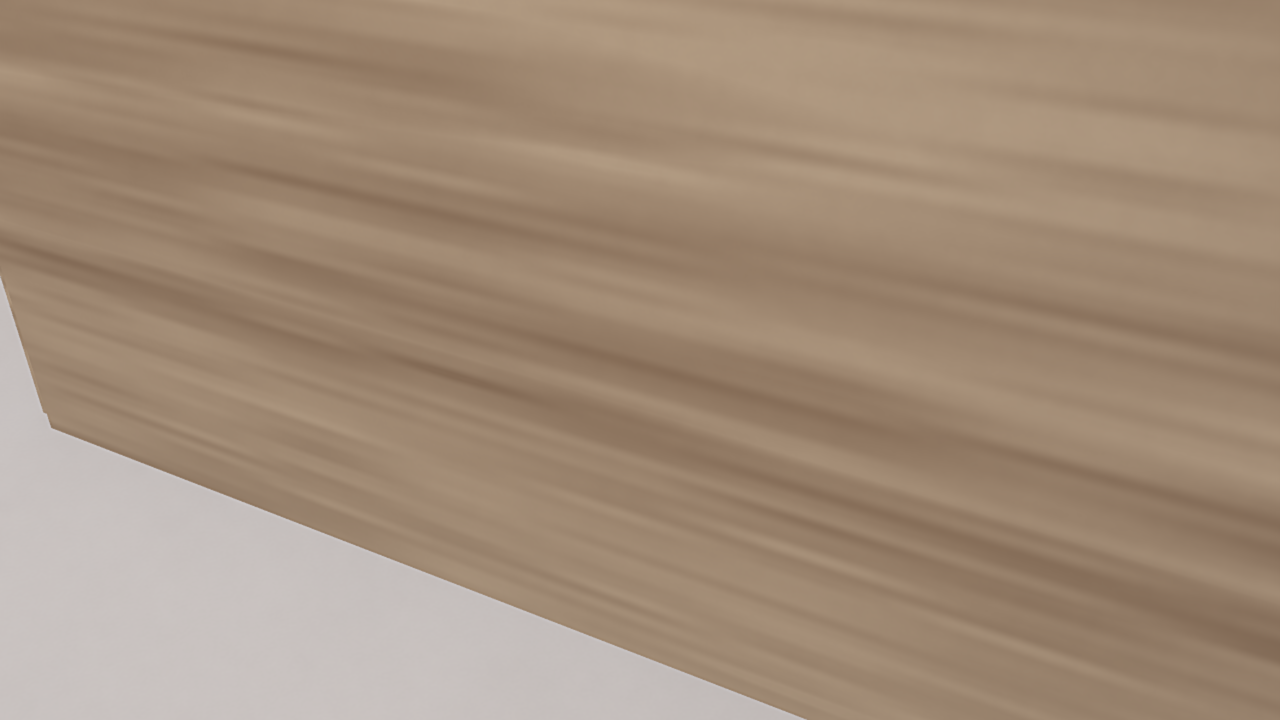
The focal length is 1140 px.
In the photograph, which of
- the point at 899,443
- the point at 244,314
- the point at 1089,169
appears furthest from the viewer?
the point at 244,314

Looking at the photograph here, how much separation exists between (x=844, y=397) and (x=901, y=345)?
0.012 meters

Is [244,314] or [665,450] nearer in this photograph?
[665,450]

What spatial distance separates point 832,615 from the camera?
174mm

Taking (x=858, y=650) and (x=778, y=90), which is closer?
(x=778, y=90)

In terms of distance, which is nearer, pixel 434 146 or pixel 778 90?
pixel 778 90

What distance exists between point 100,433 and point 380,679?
10.1 cm

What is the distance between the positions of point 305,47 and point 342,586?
0.325 feet

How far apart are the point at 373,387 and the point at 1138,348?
0.125 metres

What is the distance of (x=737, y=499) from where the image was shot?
17.2cm

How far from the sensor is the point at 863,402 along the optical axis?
15.4 centimetres

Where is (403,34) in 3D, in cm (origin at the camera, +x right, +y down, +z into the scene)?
(-3.4, -4.6, 16.2)

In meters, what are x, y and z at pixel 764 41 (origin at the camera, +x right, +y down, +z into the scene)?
(0.015, -0.038, 0.137)

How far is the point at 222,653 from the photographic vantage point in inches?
7.86

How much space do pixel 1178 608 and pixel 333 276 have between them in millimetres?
137

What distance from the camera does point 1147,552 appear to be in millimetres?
144

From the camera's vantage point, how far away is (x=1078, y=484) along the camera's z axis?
0.144m

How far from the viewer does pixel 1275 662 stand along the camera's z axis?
142mm

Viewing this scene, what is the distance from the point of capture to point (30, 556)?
222 millimetres

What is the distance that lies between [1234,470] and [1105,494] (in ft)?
0.050

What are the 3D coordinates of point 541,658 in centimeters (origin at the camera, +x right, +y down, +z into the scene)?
(-1.7, 5.2, 19.8)

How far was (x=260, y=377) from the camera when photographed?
21.5cm

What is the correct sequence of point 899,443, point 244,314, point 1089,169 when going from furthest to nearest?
point 244,314 → point 899,443 → point 1089,169
